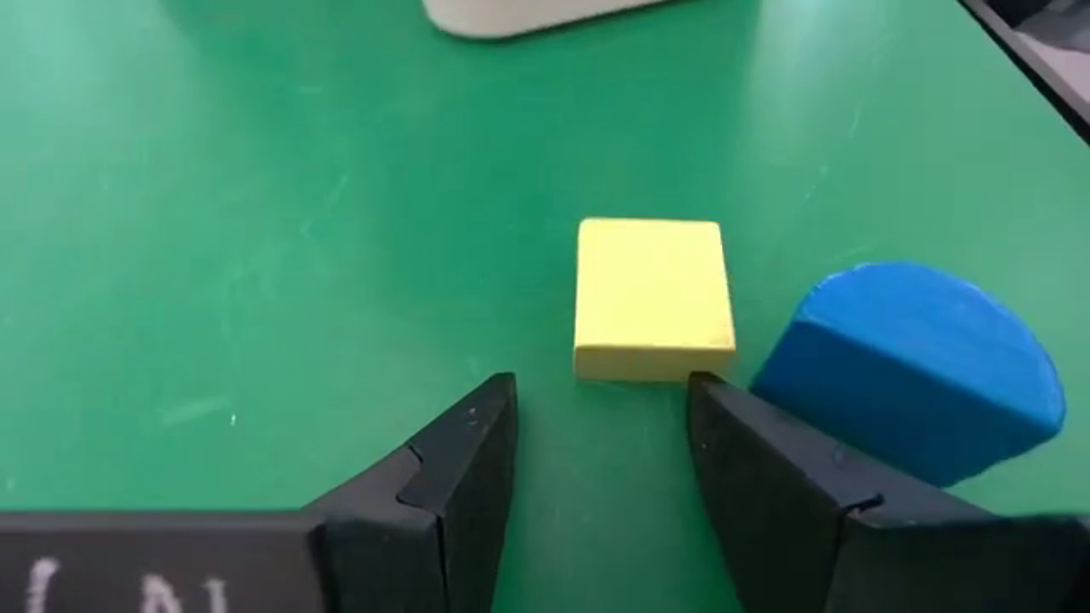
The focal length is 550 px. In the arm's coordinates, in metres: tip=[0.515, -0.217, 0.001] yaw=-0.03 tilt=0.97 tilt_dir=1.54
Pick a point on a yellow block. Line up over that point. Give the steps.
Yellow block: at (653, 293)
Where the gripper would land: (600, 407)
Gap right in the image ≈ 0.010 m
Gap up in the image ≈ 0.013 m
Image right, in the arm's axes = (cos(yaw), sin(yaw)) = (cos(-0.03), sin(-0.03)) = (1.000, -0.030)
Image up, in the arm's axes = (-sin(yaw), cos(yaw)) = (0.030, 1.000)
Move = gap right · image right + gap up · image up = 0.010 · (1.000, -0.030) + 0.013 · (0.030, 1.000) = (0.010, 0.013) m
Goal = tip + move = (0.515, -0.217) + (0.010, 0.013) = (0.525, -0.204) m
Length of the move = √(0.010² + 0.013²) = 0.016 m
Lined up before the move (within 0.02 m)? 0.016 < 0.02, so yes
